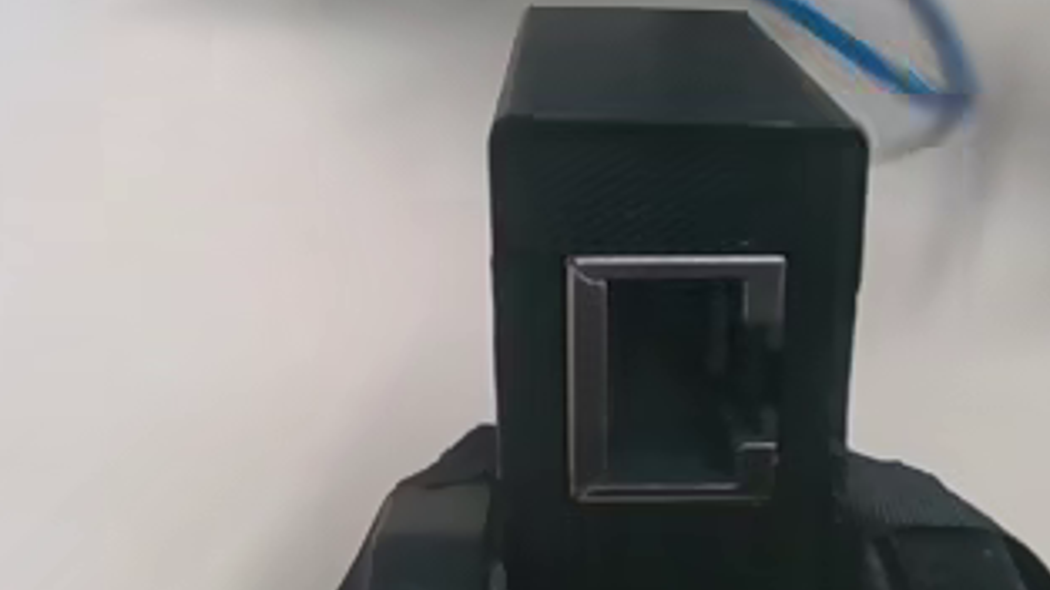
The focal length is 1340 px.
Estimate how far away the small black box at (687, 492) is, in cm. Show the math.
Physical size ≈ 1.9 cm
Opposite edges: (498, 492), (833, 492)
Size in the image = 833 - 498 = 335 px
Distance = focal length · physical size / size in the image = 1340 · 1.9 / 335 = 7.6 cm
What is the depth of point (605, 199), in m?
0.075
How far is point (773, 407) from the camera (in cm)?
7.6
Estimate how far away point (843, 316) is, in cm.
7.6
